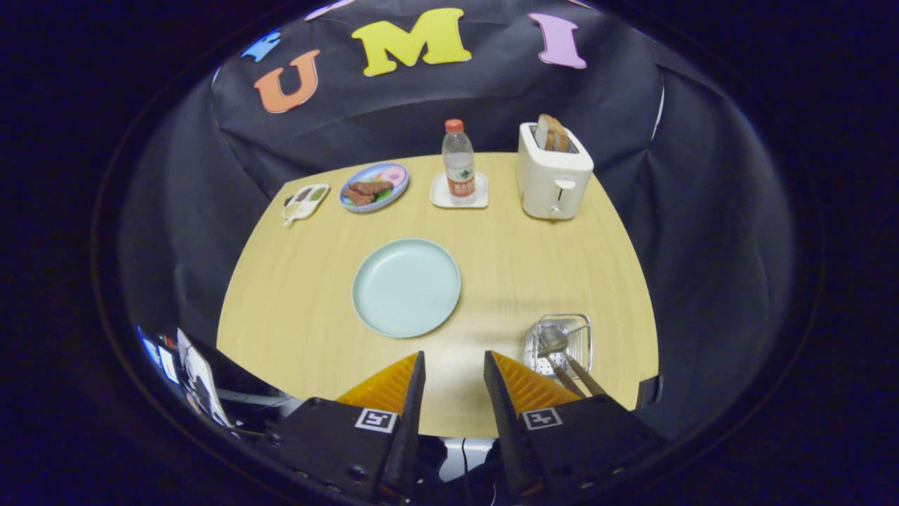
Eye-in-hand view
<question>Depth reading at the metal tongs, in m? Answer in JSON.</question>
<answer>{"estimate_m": 0.324}</answer>
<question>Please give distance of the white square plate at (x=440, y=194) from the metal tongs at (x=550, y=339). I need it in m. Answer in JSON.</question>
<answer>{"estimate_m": 0.455}</answer>
